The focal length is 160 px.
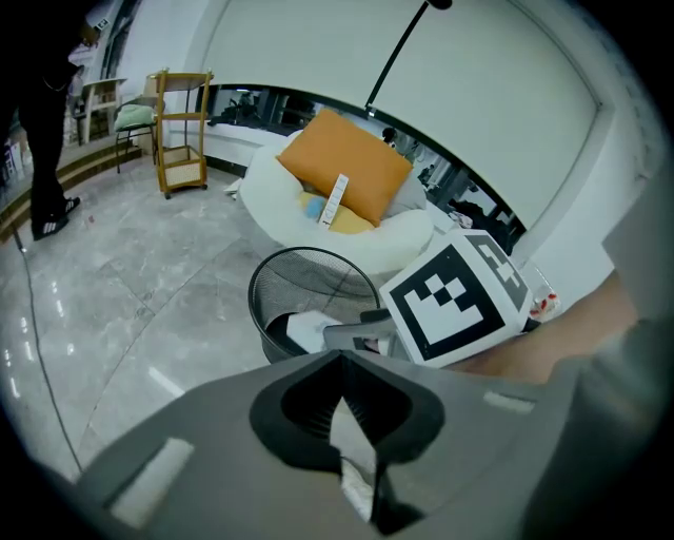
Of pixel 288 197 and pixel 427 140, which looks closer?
pixel 288 197

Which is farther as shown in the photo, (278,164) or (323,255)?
(278,164)

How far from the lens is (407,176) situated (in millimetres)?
677

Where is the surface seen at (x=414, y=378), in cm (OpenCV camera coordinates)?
(3.6, 5.1, 6.3)

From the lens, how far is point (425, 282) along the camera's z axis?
85 millimetres

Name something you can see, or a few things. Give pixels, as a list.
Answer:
- thin pale scrap (356, 480)

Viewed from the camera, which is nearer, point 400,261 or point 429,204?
point 400,261

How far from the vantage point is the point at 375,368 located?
78 mm

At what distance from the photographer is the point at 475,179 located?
95.9 centimetres

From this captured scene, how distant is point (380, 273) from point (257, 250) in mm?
451

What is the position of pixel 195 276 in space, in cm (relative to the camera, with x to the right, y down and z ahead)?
(-48.8, 1.8, 43.0)

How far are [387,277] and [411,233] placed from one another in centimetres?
23.1

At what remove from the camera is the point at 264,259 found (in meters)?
0.27

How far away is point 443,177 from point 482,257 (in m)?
1.52

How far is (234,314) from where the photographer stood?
16.36 inches

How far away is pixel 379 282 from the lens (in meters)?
0.58

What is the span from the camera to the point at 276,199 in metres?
0.52

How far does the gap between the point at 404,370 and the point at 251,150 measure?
1438mm
